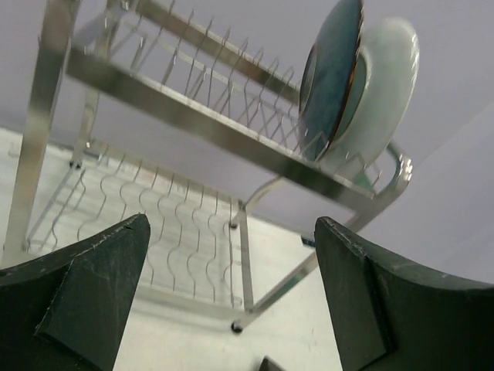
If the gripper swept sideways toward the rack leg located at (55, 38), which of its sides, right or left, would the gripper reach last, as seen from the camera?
left
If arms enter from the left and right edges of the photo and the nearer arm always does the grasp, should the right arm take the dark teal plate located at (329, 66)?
yes
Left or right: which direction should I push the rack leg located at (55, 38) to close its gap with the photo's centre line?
right
